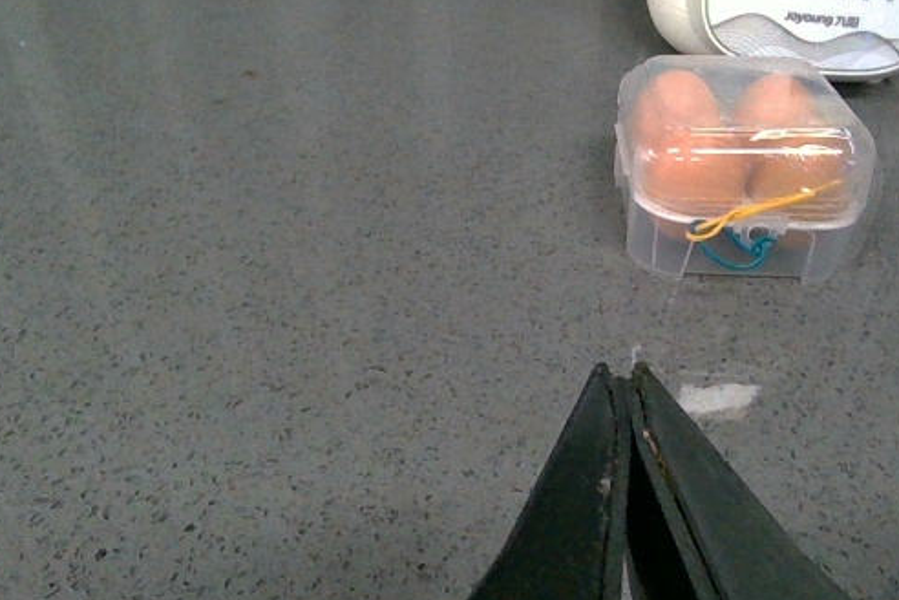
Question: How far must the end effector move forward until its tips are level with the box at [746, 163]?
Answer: Estimated 7.4 inches.

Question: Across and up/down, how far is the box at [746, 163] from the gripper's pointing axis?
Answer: It's 2.8 inches to the right and 2.0 inches down in the gripper's frame.

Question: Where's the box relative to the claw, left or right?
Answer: Right!

